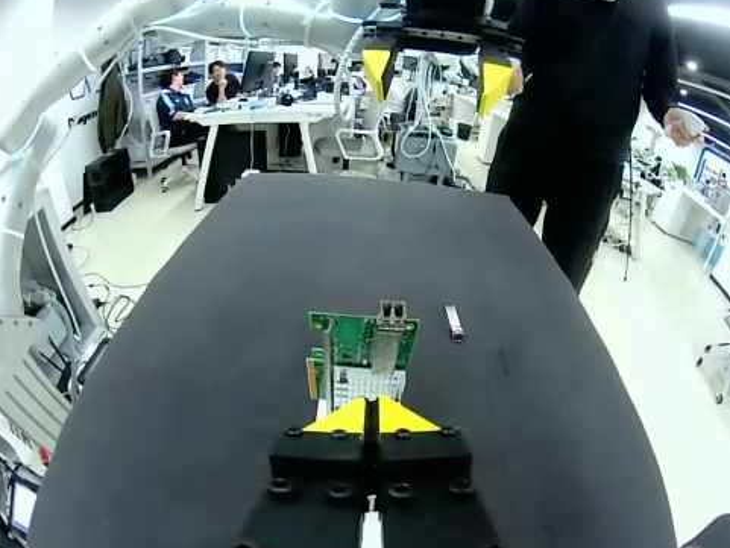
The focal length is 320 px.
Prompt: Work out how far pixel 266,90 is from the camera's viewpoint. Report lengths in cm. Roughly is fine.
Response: 240

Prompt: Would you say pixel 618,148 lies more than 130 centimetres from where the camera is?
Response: No

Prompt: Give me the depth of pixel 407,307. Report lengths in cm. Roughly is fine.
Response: 41

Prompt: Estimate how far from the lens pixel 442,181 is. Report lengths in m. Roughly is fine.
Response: 2.59

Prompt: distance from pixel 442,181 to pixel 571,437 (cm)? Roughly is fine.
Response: 257

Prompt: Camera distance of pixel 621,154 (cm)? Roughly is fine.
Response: 63

